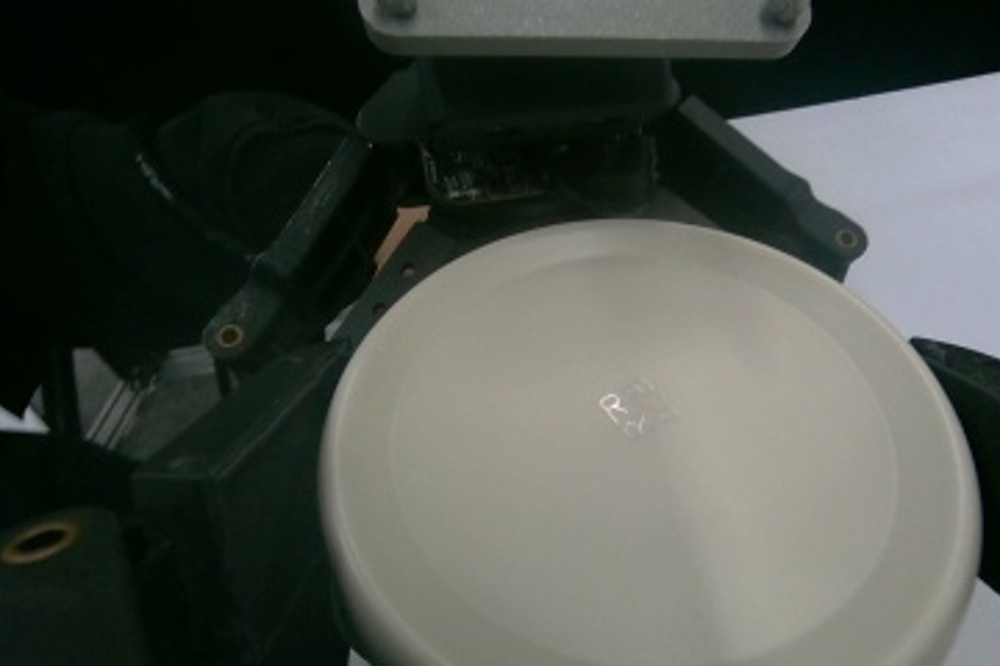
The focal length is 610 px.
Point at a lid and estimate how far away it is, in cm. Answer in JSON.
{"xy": [648, 464], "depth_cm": 6.9}
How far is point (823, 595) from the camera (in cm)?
6.0
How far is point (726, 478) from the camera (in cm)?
6.8
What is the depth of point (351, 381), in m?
0.074
